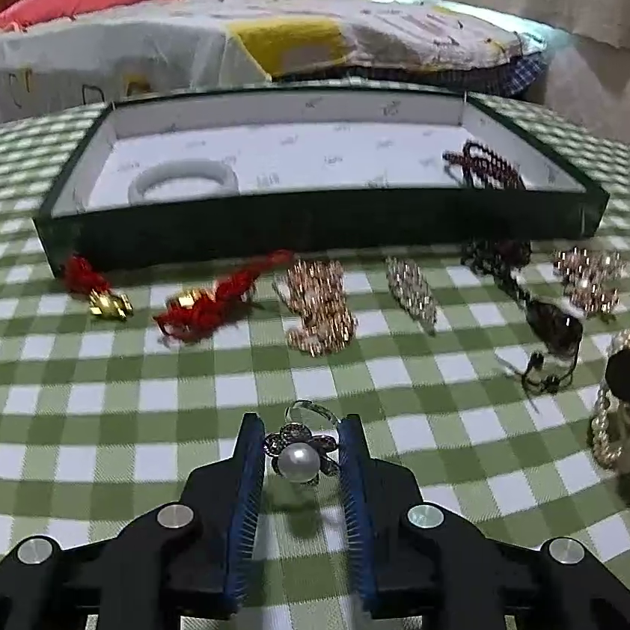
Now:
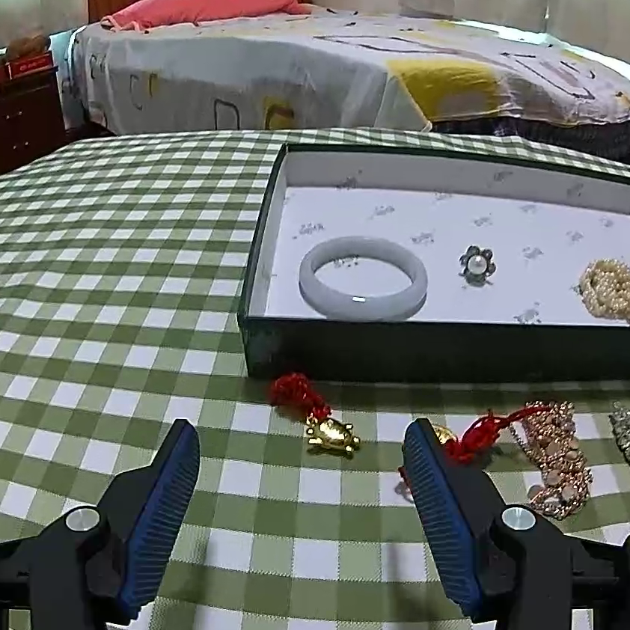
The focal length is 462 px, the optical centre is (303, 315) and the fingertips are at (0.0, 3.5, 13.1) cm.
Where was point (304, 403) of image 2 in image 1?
[88, 283]
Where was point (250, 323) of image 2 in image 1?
[44, 227]
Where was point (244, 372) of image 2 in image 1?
[50, 274]
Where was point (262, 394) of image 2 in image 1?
[62, 287]
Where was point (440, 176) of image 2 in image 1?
[253, 111]
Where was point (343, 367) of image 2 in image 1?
[128, 255]
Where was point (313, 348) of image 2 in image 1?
[102, 242]
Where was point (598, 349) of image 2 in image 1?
[375, 215]
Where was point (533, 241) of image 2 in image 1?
[338, 150]
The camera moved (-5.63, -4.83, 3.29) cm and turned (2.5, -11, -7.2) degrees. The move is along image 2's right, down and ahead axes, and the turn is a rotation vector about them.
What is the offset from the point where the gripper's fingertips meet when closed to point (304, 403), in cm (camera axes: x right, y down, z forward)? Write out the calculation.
Same point in image 1: (88, 283)
Lens distortion: significant, but it mostly cancels in the depth
With the camera's turn undone = (88, 283) rotated by (-2.5, 11, 7.2) degrees = (192, 285)
Disparity in y = 285 − 403 = -118 px
Pixels from centre = 285 − 315 = -30 px
Depth = (focal length × move down − pixels from centre × move ahead) / disparity = (462 × (-4.83) − (-30) × 3.29) / (-118) = (-2231.46 − (-98.7)) / (-118) = -2132.76 / (-118) = 18.1 cm
Right of the camera = (x − centre x) × depth / focal length = (304 − 303) × 18.1 / 462 = 0.0 cm
Down from the camera = (y − centre y) × depth / focal length = (403 − 315) × 18.1 / 462 = 3.4 cm
From the fingertips = (right, down, depth) − fingertips = (0.0, 3.4, 18.1) − (0.0, 3.5, 13.1) = (0.0, -0.1, 5.0) cm
Between the fingers? no
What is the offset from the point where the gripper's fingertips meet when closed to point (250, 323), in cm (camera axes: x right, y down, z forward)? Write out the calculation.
Same point in image 1: (44, 227)
Lens distortion: too large to triangulate
Depth ≈ 17.0 cm
Right of the camera = (x − centre x) × depth / focal length = (250 − 303) × 17.0 / 462 = -2.0 cm
Down from the camera = (y − centre y) × depth / focal length = (323 − 315) × 17.0 / 462 = 0.3 cm
From the fingertips = (right, down, depth) − fingertips = (-2.0, 0.3, 17.0) − (0.0, 3.5, 13.1) = (-2.0, -3.2, 3.9) cm
Between the fingers? no
